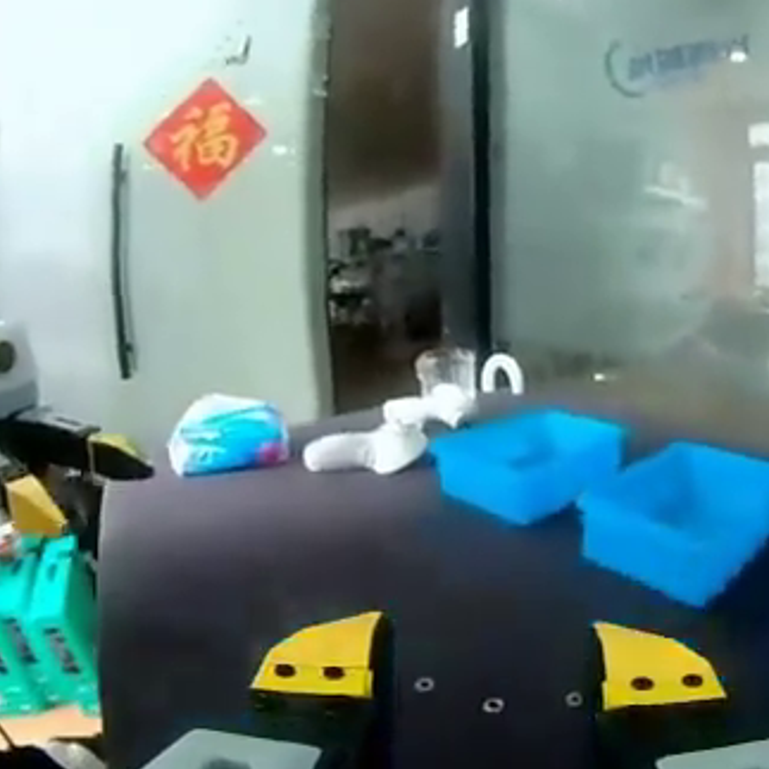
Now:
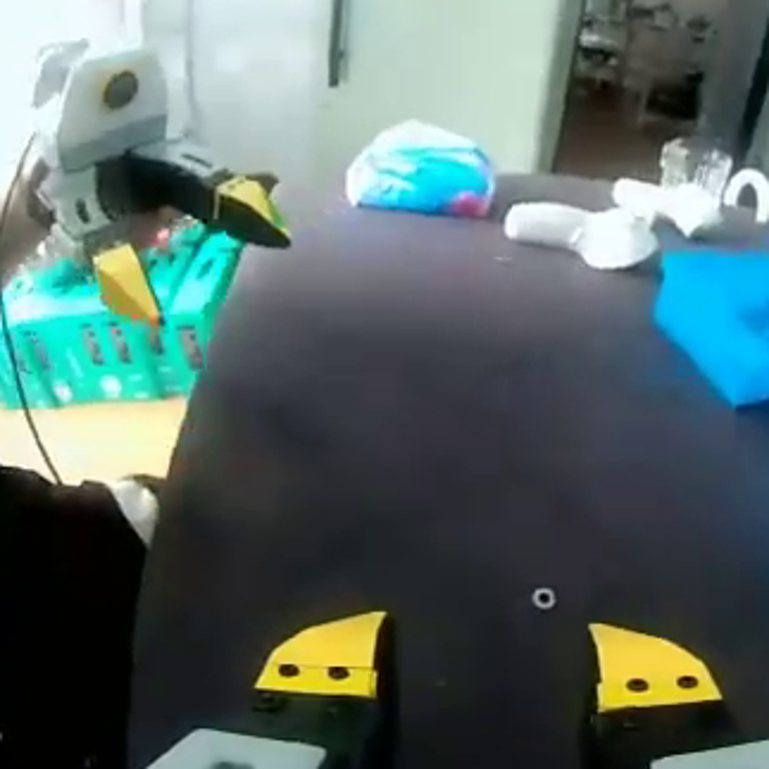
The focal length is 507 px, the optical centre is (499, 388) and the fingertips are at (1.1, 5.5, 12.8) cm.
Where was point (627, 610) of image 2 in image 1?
[501, 691]
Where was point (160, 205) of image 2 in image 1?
[45, 463]
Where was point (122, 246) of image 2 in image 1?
[28, 477]
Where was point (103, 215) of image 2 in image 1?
[5, 458]
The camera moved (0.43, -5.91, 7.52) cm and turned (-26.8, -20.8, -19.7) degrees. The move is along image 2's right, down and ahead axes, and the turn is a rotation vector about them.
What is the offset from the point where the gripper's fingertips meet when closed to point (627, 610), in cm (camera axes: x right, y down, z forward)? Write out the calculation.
In image 1: (501, 691)
Lens distortion: noticeable, but triangulation still works here
Corrected for the turn = (501, 691) rotated by (26.8, 20.8, 19.7) degrees = (623, 447)
Parallax in y = 447 - 610 = -163 px
Pixels from centre = 447 - 388 = 59 px
Depth = (focal length · move down - pixels from centre · move ahead) / parallax = (507 · (-5.91) - 59 · 7.52) / (-163) = (-2996.37 - 443.68) / (-163) = -3440.05 / (-163) = 21.1 cm
Right of the camera ≈ 5.8 cm
Down from the camera ≈ 10.2 cm
From the fingertips = (right, down, depth) - fingertips = (5.8, 10.2, 21.1) - (1.1, 5.5, 12.8) = (4.7, 4.7, 8.3) cm
If I closed now, would that point be between the fingertips? no
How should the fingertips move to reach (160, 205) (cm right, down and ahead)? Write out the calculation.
In image 1: (45, 463)
Lens distortion: too large to triangulate
Depth ≈ 21.5 cm
Right of the camera ≈ -18.3 cm
Down from the camera ≈ -9.9 cm
From the fingertips = (right, down, depth) - fingertips = (-18.3, -9.9, 21.5) - (1.1, 5.5, 12.8) = (-19.4, -15.4, 8.7) cm
If I closed now, would that point be between the fingertips? no
